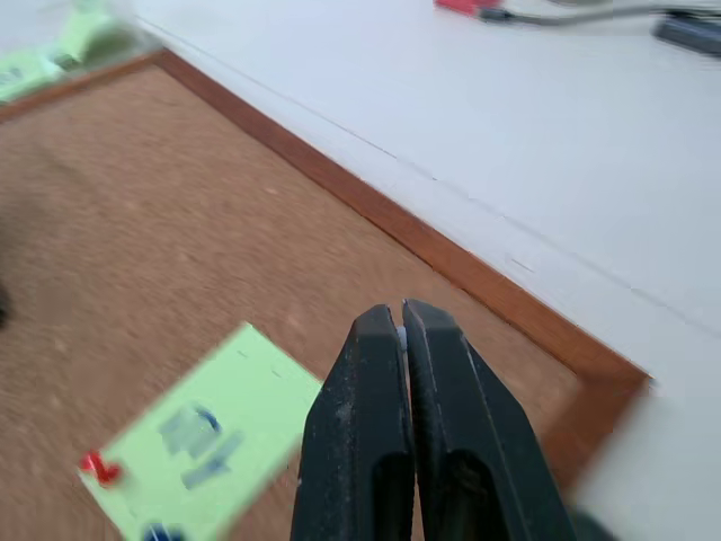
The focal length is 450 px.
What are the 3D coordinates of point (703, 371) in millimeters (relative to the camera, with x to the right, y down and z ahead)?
(139, 40, 173)

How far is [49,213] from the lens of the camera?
231 mm

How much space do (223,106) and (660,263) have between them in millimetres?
269

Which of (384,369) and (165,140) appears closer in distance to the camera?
(384,369)

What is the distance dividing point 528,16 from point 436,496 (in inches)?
17.04

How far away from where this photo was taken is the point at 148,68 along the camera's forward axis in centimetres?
33.4

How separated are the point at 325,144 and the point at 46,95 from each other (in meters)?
0.21

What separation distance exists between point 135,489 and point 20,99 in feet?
0.99

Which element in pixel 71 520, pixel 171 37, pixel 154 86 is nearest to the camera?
pixel 71 520

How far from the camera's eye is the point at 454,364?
7.3cm

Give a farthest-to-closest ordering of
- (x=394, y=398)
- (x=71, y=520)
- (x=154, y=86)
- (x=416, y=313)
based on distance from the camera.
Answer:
1. (x=154, y=86)
2. (x=71, y=520)
3. (x=416, y=313)
4. (x=394, y=398)

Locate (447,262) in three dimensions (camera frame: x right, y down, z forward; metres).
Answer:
(0.042, -0.004, 0.197)

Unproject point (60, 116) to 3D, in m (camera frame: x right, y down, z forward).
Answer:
(-0.198, -0.105, 0.294)

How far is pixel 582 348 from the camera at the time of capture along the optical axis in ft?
0.55

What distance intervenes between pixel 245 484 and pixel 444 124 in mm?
238

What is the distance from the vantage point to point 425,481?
65 millimetres

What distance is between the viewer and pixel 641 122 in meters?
0.29

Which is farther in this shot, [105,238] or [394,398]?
[105,238]

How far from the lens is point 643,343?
0.18m

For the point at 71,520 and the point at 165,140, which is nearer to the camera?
the point at 71,520

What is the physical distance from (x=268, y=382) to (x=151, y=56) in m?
0.30

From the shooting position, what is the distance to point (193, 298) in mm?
192

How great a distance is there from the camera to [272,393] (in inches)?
6.41
